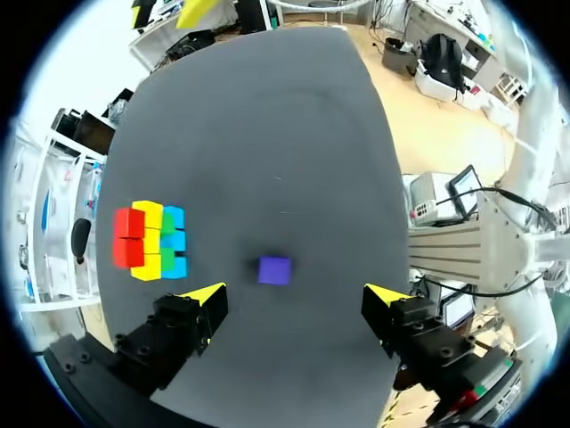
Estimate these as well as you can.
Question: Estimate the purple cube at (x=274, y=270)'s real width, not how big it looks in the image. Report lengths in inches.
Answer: Close to 1.4 inches.

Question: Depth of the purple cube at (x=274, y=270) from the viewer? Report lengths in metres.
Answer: 0.199 metres from the camera.

